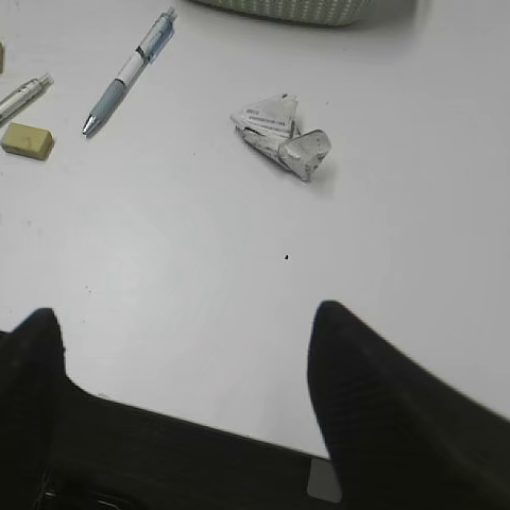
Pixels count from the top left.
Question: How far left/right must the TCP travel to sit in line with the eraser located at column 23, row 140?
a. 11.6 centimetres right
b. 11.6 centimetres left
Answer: b

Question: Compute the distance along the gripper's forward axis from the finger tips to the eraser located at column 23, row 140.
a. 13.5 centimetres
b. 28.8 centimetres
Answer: b

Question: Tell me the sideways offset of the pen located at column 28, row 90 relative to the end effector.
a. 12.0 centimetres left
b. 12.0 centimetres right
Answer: a

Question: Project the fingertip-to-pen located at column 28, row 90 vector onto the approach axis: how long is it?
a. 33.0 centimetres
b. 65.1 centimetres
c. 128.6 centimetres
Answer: a

